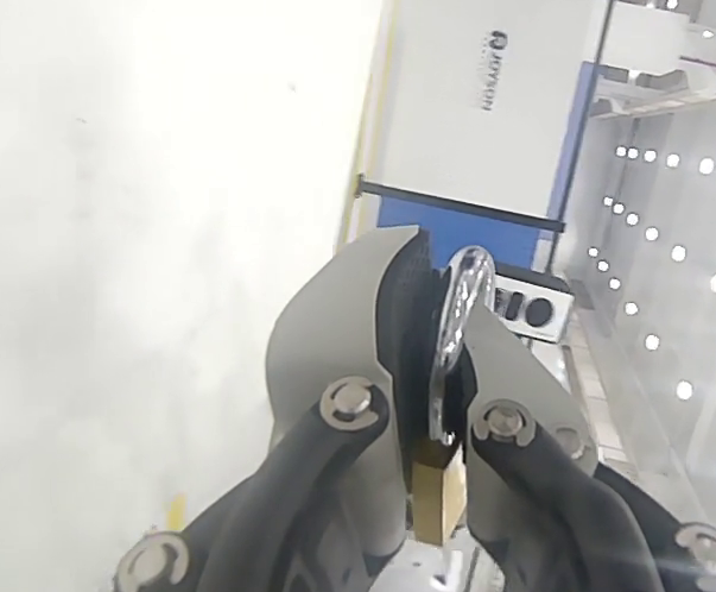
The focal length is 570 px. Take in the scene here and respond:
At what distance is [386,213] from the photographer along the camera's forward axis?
3.22 meters

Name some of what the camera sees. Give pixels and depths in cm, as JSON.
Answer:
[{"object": "silver shackle", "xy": [458, 304], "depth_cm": 11.6}]

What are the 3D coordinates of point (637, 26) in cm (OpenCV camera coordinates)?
(246.2, -240.8, 465.5)

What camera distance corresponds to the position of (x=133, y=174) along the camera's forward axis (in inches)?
11.44

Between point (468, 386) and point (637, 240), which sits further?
point (637, 240)

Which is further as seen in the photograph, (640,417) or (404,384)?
(640,417)

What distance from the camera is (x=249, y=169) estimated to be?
0.42m

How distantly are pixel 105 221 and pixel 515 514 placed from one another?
0.25 metres

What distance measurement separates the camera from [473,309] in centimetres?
11.8

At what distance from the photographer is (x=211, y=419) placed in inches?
18.83

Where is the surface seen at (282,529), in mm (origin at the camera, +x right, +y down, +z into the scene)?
(-10, 30, 75)

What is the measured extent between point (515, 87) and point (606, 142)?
13.685 feet

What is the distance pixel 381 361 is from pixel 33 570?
288 mm

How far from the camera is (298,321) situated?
11.4 centimetres

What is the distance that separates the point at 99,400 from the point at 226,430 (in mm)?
211

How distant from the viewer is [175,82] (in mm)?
301

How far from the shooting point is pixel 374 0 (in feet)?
1.92

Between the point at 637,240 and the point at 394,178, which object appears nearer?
the point at 394,178
